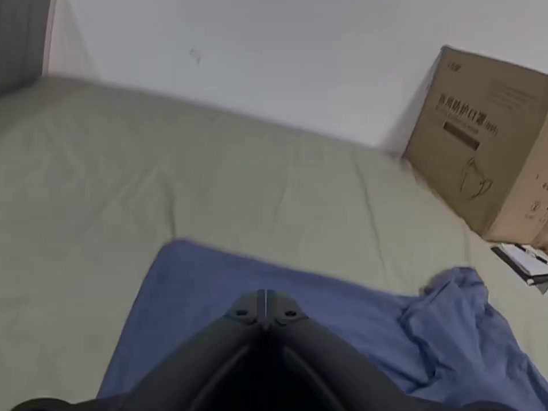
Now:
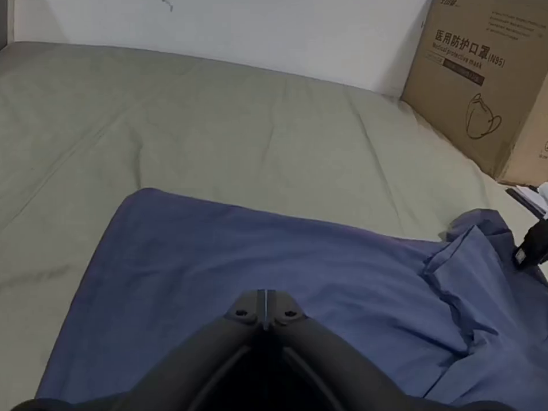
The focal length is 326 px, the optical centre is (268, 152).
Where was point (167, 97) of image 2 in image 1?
[193, 150]
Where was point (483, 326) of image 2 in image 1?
[443, 365]
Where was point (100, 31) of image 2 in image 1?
[129, 74]
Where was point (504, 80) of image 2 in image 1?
[497, 147]
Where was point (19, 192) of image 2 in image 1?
[72, 231]
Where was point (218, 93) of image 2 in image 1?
[237, 148]
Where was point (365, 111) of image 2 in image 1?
[367, 171]
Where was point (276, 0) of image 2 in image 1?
[294, 60]
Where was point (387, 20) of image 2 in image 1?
[395, 82]
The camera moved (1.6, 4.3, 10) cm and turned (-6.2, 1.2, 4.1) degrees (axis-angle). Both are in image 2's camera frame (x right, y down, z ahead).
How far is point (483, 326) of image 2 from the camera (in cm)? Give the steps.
In image 1: (443, 365)
Lens distortion: too large to triangulate
Estimated depth ≈ 27.0 cm
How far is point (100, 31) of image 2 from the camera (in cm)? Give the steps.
In image 1: (129, 74)
Lens distortion: too large to triangulate
Estimated depth ≈ 98.6 cm
